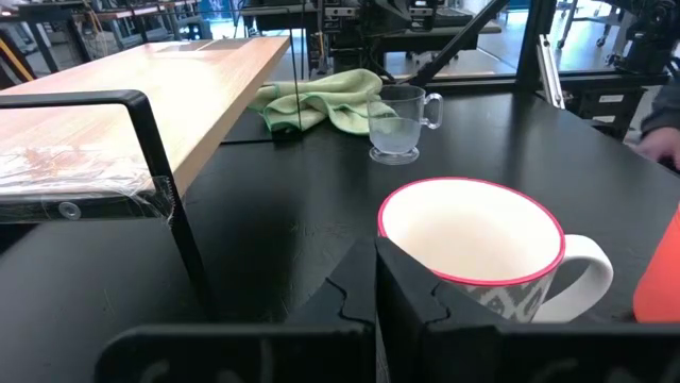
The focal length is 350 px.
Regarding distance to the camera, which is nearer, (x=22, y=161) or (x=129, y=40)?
(x=22, y=161)

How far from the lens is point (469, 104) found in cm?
62.5

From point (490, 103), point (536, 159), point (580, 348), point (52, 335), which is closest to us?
point (580, 348)

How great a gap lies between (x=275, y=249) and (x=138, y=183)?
0.662ft

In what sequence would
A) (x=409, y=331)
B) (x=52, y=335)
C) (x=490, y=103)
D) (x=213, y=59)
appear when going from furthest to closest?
(x=490, y=103) > (x=213, y=59) > (x=52, y=335) > (x=409, y=331)

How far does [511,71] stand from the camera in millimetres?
772

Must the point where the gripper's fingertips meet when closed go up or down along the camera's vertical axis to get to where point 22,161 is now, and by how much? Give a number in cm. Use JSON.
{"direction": "up", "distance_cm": 3.4}

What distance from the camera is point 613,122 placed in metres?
0.72

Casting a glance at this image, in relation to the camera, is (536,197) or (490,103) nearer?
(536,197)

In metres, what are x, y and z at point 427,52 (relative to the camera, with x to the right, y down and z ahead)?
(0.261, -0.437, 1.054)

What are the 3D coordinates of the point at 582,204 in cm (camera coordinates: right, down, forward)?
(24.7, 1.0, 35.0)

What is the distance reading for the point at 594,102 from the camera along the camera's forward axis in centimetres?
70.8

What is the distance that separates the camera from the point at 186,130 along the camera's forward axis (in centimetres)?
17.6

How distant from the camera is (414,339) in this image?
65mm

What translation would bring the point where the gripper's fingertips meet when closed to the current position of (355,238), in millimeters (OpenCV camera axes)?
(2, 22, 216)

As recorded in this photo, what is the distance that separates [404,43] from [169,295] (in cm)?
98.6

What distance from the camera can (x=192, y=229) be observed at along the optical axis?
352 mm

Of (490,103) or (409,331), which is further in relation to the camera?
(490,103)

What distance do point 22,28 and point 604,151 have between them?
524.4 cm

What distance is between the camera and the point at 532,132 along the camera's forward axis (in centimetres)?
50.6

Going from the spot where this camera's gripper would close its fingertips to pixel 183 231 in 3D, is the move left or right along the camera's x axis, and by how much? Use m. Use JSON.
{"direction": "left", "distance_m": 0.074}

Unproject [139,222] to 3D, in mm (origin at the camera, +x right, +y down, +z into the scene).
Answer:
(-217, 30, 365)

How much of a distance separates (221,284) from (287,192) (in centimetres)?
14.6

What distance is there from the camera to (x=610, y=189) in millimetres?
371

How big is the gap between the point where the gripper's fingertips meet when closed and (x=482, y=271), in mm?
82

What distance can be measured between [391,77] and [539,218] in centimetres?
61.1

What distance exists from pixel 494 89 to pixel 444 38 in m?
0.42
